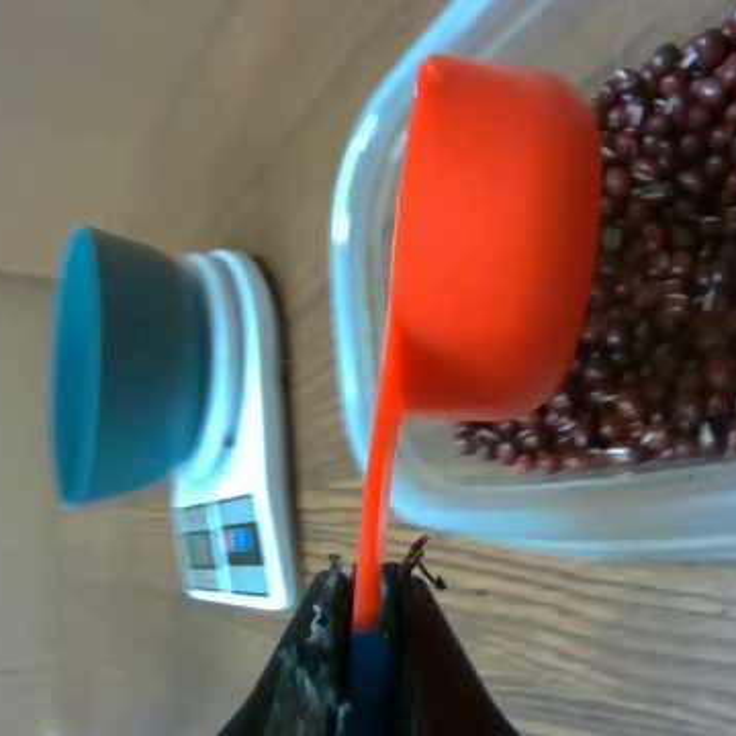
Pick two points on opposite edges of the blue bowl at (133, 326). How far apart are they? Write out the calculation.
Physical size ≈ 13.7 cm
Opposite edges: (122, 492), (138, 244)
Apparent size = √((138 - 122)² + (492 - 244)²) = 249 px
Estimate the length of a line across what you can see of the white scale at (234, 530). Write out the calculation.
Physical size ≈ 20.8 cm
Opposite edges: (217, 252), (237, 603)
Apparent size = √((237 - 217)² + (603 - 252)²) = 352 px
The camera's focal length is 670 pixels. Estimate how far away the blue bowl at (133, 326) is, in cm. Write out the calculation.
Distance = focal length · physical size / apparent size = 670 · 13.7 / 249 = 36.9 cm
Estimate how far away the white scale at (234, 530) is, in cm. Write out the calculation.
Distance = focal length · physical size / apparent size = 670 · 20.8 / 352 = 39.6 cm
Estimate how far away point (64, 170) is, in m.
0.740
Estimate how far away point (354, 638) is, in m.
0.072
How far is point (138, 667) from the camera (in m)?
0.617
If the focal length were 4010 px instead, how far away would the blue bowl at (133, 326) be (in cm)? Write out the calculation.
Distance = focal length · physical size / apparent size = 4010 · 13.7 / 249 = 220.6 cm
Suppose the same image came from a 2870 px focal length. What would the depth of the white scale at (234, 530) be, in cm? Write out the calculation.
Distance = focal length · physical size / apparent size = 2870 · 20.8 / 352 = 169.6 cm
